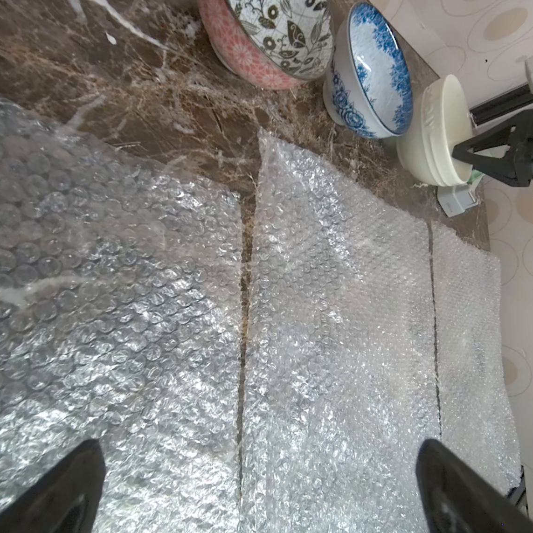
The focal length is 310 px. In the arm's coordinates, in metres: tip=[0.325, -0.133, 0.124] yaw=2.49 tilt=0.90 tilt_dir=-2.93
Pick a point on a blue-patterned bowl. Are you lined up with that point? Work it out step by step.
Blue-patterned bowl: at (355, 106)
Spot straight below the gripper: (136, 402)
Error right in the image ≈ 0.164 m
Error up in the image ≈ 0.227 m
Image right, in the arm's axes = (cos(yaw), sin(yaw)) = (cos(2.49), sin(2.49)) = (-0.795, 0.606)
Image up, in the arm's axes = (-sin(yaw), cos(yaw)) = (-0.606, -0.795)
Move = error right × image right + error up × image up = 0.164 × (-0.795, 0.606) + 0.227 × (-0.606, -0.795) = (-0.268, -0.081) m
Target = tip + move = (0.325, -0.133) + (-0.268, -0.081) = (0.057, -0.214) m
Distance to move = √((-0.268)² + (-0.081)²) = 0.280 m
Lined up (within 0.02 m)? 0.280 ≥ 0.02, so no
